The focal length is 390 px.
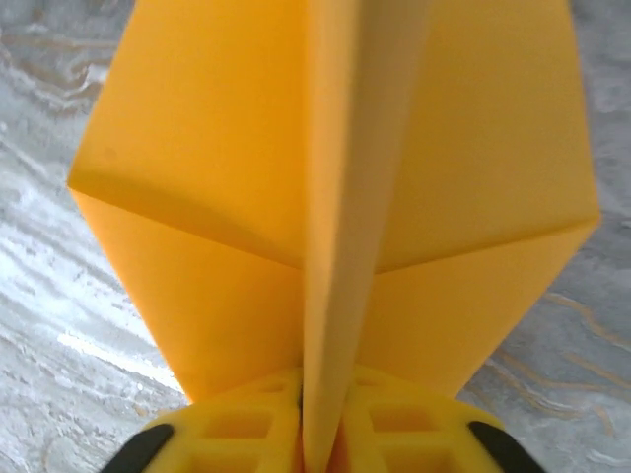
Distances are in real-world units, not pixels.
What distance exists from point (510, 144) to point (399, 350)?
0.044m

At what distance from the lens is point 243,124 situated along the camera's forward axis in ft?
0.213

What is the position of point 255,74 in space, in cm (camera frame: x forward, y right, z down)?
(6.5, -1.0, -2.8)

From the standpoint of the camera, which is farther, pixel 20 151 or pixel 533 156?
pixel 20 151

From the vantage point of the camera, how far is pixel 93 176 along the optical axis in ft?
0.205

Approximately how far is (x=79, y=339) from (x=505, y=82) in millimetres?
123

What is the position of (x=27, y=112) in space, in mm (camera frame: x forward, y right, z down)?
(90, -69, -29)

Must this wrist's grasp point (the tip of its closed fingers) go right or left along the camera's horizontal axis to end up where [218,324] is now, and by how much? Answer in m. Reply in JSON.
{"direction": "left", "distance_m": 0.020}

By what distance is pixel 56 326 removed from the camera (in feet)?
0.360

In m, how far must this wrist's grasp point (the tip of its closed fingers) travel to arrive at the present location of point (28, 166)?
0.090

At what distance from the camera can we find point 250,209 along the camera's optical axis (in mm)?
66

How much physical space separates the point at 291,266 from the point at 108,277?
60 mm

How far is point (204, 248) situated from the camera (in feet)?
0.218

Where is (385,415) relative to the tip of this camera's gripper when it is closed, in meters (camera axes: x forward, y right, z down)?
(-0.025, 0.011, -0.004)

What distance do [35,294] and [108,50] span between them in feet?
0.232

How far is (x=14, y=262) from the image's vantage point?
0.105 metres

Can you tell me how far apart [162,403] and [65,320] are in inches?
1.42

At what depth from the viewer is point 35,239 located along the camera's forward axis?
10.2 cm

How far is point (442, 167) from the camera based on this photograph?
0.066 meters

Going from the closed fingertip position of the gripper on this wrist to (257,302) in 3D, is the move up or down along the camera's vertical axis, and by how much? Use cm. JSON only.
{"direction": "up", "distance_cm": 2.3}

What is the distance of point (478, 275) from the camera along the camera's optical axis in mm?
70

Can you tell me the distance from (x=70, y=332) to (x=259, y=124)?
0.088 metres

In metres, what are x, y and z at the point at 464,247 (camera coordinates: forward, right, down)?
(0.067, 0.026, 0.002)

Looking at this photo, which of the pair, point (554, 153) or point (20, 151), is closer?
point (554, 153)
